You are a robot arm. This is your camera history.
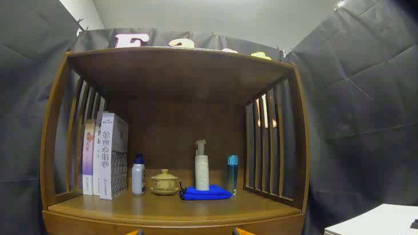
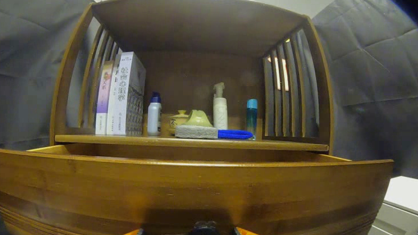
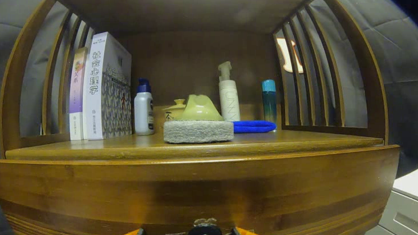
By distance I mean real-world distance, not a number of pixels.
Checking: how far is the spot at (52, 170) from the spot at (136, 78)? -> The distance is about 43.3 centimetres.
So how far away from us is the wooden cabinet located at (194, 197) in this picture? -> Somewhere near 13.1 centimetres.
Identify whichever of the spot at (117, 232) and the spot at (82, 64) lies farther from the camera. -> The spot at (82, 64) is the more distant one.
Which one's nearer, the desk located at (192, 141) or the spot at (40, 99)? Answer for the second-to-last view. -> I'd say the desk located at (192, 141).
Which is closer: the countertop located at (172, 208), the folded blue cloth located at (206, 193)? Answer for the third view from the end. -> The countertop, it seems.
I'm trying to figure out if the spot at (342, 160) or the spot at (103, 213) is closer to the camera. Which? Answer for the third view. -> The spot at (103, 213) is closer to the camera.
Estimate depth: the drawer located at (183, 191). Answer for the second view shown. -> 12.9 centimetres or so.
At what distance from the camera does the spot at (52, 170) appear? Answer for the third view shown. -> Around 11.7 centimetres.
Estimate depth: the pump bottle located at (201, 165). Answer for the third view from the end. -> Depth: 56.1 centimetres.
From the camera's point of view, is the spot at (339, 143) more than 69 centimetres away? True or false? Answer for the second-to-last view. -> true
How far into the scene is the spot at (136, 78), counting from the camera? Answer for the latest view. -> Roughly 50.6 centimetres.
